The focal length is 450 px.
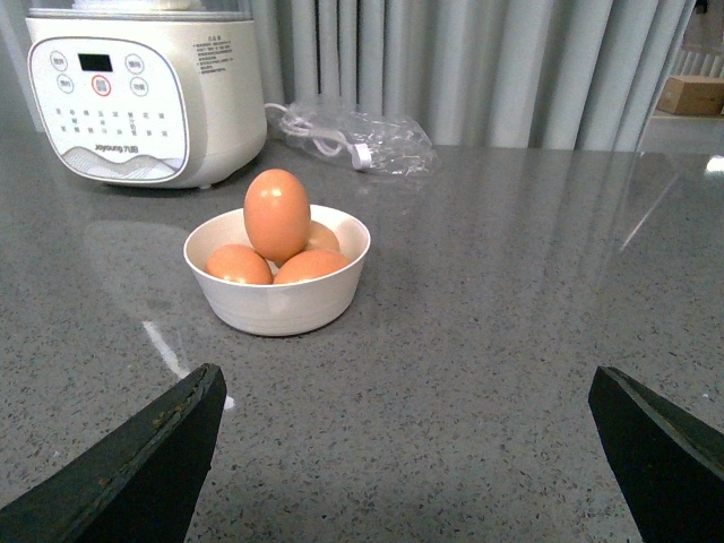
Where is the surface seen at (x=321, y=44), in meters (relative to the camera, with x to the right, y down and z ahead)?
(-0.057, -0.325, 0.625)

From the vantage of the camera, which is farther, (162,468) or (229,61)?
(229,61)

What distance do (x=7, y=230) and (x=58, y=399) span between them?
0.265 m

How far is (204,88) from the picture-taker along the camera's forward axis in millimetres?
431

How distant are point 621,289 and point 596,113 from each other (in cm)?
44.5

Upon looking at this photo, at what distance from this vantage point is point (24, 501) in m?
0.061

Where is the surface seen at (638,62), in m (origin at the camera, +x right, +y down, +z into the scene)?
(0.386, -0.300, 0.624)

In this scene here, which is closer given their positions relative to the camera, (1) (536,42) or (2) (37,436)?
(2) (37,436)

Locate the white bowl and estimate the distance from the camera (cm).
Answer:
[284, 311], 26.1 cm

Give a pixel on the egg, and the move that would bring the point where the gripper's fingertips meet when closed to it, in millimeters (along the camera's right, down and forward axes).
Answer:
[277,214], offset (-60, -61, 176)

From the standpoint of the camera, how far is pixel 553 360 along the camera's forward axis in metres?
0.268

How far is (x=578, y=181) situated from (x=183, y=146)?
458 millimetres

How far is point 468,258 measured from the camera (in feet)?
1.242

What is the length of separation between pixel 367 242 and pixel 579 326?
152 millimetres

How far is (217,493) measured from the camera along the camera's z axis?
7.54 inches

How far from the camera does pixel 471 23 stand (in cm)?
61.5

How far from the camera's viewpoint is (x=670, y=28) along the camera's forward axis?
591mm

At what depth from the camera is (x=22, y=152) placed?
0.620 m

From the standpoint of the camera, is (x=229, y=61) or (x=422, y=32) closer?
(x=229, y=61)
